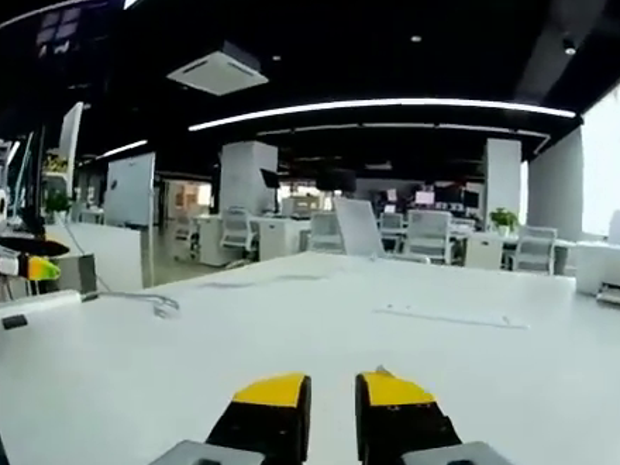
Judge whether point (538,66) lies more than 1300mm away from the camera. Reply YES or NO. YES.
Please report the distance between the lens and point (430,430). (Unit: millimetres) 64mm.
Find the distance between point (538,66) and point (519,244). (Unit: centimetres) ~208.5cm
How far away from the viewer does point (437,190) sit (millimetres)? Depth: 4942mm.
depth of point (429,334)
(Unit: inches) Close to 16.2in.
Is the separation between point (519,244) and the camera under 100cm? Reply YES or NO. NO.
